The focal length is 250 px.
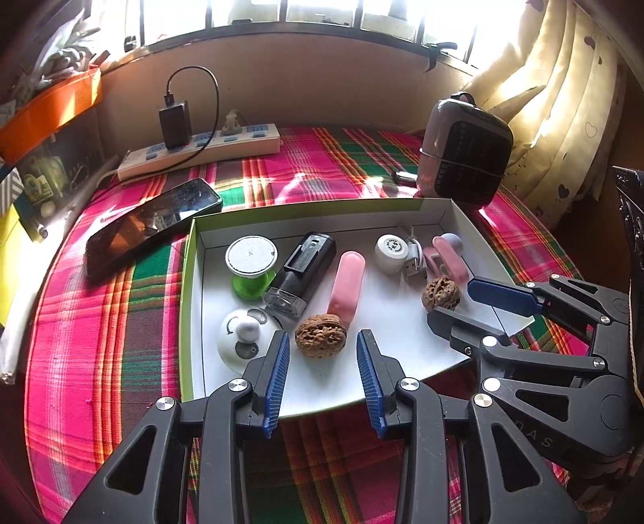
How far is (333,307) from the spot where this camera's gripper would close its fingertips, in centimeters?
2.7

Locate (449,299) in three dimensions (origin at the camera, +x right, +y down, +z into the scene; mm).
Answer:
(90, 18, 160)

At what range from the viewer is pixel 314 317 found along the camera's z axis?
147mm

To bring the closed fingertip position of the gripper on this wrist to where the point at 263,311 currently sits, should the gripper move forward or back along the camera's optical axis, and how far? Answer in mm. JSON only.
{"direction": "forward", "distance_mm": 22}

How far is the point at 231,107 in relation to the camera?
1.218ft

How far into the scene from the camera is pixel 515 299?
0.407 ft

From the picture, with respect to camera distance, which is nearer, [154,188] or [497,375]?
[497,375]

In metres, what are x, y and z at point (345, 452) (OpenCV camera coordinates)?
(0.013, 0.101, 0.115)

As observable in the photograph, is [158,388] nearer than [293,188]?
Yes

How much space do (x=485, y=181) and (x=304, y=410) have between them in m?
0.30

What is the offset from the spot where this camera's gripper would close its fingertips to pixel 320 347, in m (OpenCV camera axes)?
(-0.001, 0.007, 0.005)

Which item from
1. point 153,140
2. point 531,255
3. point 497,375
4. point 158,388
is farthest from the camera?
point 153,140

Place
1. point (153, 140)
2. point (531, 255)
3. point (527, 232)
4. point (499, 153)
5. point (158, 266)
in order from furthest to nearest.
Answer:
point (153, 140) → point (527, 232) → point (531, 255) → point (499, 153) → point (158, 266)

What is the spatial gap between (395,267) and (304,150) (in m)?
0.25

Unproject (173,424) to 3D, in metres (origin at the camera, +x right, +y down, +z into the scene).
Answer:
(-0.046, 0.046, 0.055)

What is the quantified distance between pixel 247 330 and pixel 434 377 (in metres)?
0.12

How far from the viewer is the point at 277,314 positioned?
16.4 centimetres

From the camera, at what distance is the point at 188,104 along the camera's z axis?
0.34 m

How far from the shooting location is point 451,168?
233 millimetres

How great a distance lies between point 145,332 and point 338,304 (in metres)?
0.14

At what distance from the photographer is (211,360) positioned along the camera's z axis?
0.455 feet

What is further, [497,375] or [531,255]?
[531,255]

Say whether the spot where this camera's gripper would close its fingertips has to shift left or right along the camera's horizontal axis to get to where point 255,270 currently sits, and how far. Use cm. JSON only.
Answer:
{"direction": "left", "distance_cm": 4.0}

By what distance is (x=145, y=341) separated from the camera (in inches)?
5.53

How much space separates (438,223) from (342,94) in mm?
346

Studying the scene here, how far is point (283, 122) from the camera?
421mm

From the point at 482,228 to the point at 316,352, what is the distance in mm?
260
